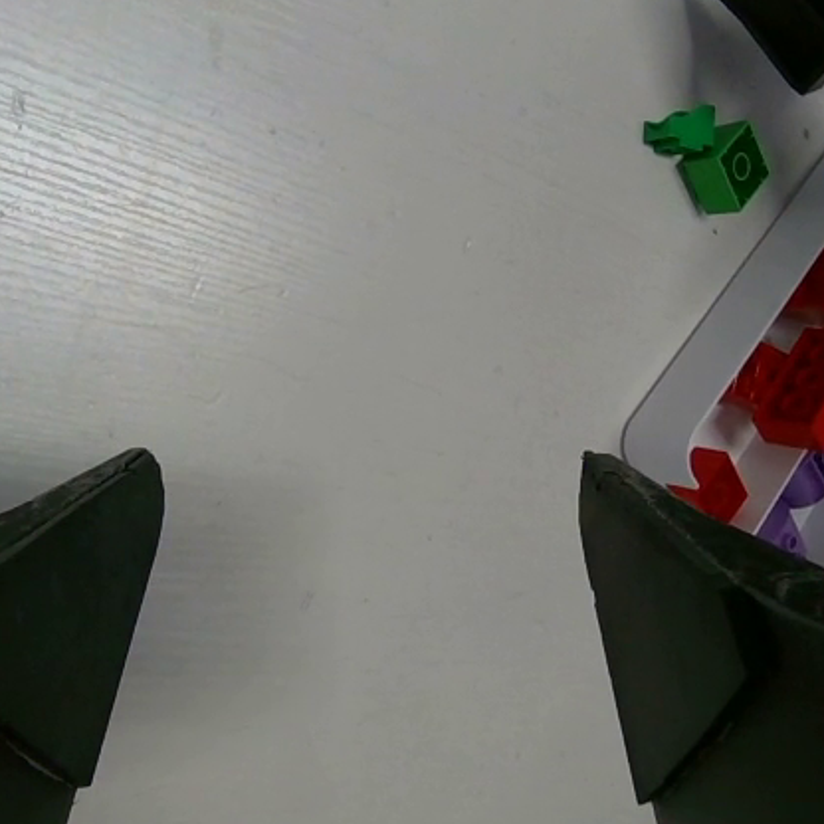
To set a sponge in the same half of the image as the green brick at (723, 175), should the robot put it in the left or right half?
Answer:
Right.
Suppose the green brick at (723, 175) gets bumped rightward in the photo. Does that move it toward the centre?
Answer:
No.
